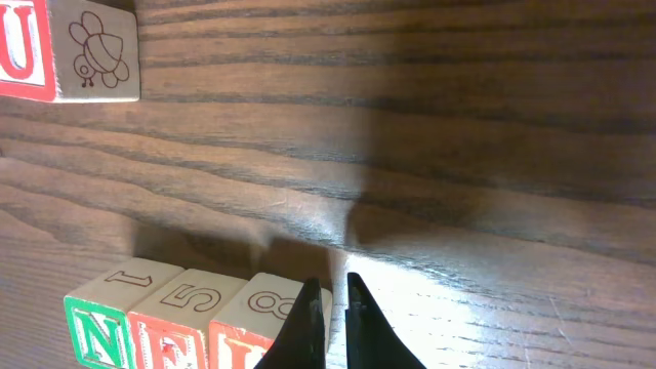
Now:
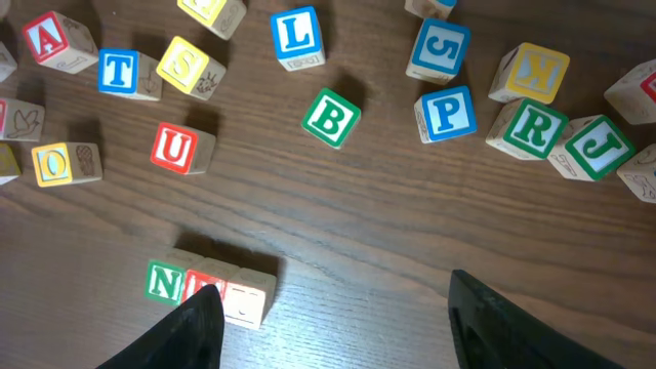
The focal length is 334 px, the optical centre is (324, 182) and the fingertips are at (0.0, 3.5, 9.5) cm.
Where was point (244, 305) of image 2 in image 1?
out of view
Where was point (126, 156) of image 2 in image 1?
[13, 104]
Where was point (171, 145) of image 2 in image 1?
[7, 36]
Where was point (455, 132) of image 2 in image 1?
out of view
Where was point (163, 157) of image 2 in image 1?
[6, 74]
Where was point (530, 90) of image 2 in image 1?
out of view
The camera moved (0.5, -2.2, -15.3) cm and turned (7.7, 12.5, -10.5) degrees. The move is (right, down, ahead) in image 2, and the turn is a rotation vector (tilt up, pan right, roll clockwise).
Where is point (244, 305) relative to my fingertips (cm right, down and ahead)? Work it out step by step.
Match in image 1: out of view, so can't triangulate
Depth ≈ 23.6 cm
Right of the camera = (x - centre x) × depth / focal length = (244 - 324) × 23.6 / 334 = -5.7 cm
Down from the camera = (y - centre y) × depth / focal length = (305 - 182) × 23.6 / 334 = 8.7 cm
Offset = (right, down, depth) - fingertips = (-5.7, 8.7, 23.6) - (0.0, 3.5, 9.5) = (-5.7, 5.2, 14.1) cm
Would closing now pinch that exact spot? no
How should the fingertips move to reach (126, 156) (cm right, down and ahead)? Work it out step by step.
Match in image 1: (13, 104)
Lens distortion: small
Corrected for the turn = (13, 104) rotated by (-7.7, -12.5, 10.5) degrees = (-120, 60)
Shift in x = -120 - 126 = -246 px
Pixels from centre = -120 - 324 = -444 px
Depth = (focal length × move right - pixels from centre × move ahead) / shift = (334 × 0.5 - (-444) × (-15.3)) / (-246) = (167 - 6793.2) / (-246) = -6626.2 / (-246) = 26.9 cm
Right of the camera ≈ -16.1 cm
Down from the camera ≈ -2.1 cm
Offset = (right, down, depth) - fingertips = (-16.1, -2.1, 26.9) - (0.0, 3.5, 9.5) = (-16.1, -5.6, 17.4) cm
Would closing now pinch that exact spot? no
